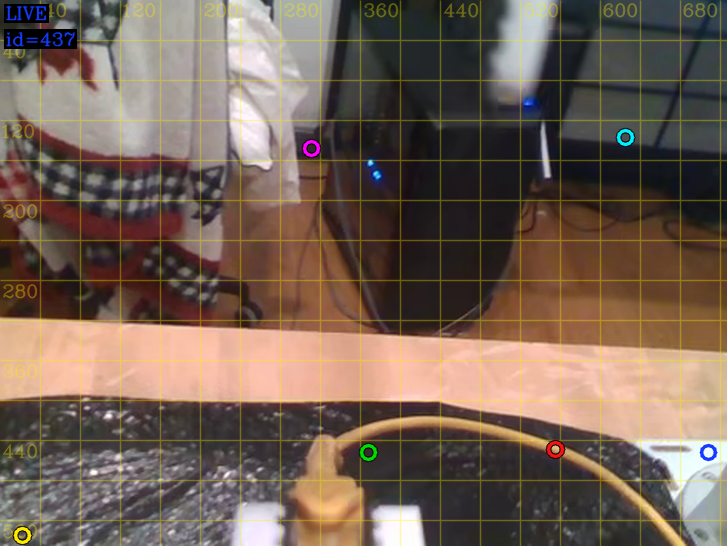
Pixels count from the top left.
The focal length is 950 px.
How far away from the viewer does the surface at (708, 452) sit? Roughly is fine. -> roughly 70cm
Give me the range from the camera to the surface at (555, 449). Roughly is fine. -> roughly 55cm
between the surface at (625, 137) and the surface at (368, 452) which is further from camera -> the surface at (625, 137)
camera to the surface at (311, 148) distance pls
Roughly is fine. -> roughly 241cm
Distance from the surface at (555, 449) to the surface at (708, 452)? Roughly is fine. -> roughly 20cm
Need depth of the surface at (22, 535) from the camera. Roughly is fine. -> roughly 45cm
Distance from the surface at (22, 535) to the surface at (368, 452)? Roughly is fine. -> roughly 19cm
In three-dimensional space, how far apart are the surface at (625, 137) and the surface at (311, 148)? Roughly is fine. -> roughly 83cm
